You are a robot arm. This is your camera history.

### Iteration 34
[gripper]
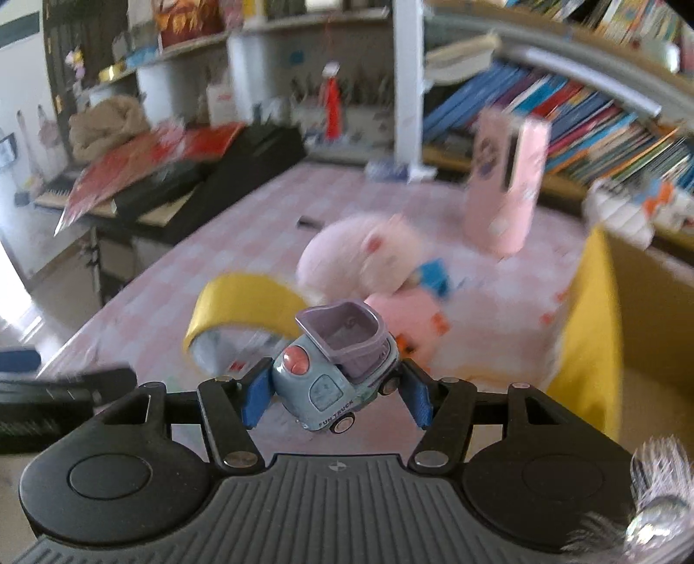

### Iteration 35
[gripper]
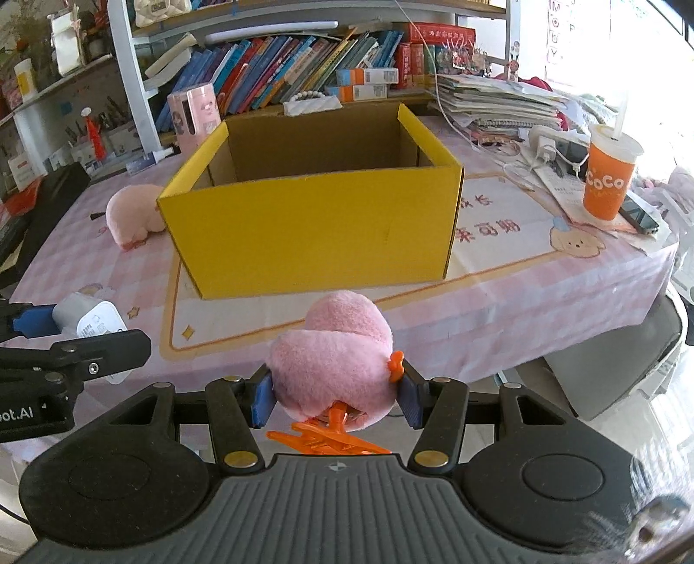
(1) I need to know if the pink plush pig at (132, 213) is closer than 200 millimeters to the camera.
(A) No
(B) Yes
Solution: (A)
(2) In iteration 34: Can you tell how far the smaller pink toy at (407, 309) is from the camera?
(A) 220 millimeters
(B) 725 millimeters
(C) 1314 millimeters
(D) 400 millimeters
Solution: (A)
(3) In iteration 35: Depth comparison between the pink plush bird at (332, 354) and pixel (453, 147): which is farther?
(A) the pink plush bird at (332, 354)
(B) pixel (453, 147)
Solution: (B)
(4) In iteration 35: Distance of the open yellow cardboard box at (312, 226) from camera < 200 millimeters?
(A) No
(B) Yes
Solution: (A)
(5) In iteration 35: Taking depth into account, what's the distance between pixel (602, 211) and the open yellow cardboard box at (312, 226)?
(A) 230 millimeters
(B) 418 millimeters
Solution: (B)
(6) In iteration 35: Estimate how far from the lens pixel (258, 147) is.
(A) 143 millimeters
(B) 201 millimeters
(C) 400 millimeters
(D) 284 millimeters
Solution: (C)
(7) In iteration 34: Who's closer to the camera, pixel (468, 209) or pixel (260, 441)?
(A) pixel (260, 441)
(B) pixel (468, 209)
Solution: (A)
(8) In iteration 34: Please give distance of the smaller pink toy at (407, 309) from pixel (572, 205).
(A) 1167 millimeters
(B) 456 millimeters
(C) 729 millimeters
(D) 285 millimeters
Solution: (B)
